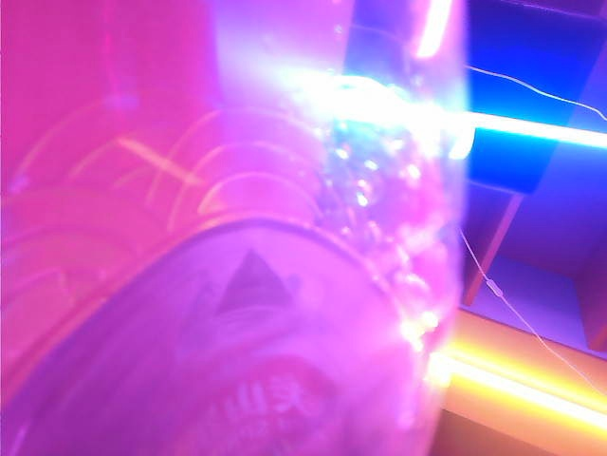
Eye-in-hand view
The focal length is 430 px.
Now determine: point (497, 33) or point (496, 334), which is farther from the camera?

point (496, 334)

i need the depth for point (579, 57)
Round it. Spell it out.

ninety-four centimetres

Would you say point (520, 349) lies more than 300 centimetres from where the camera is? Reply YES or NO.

NO

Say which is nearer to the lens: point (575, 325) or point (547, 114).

point (547, 114)

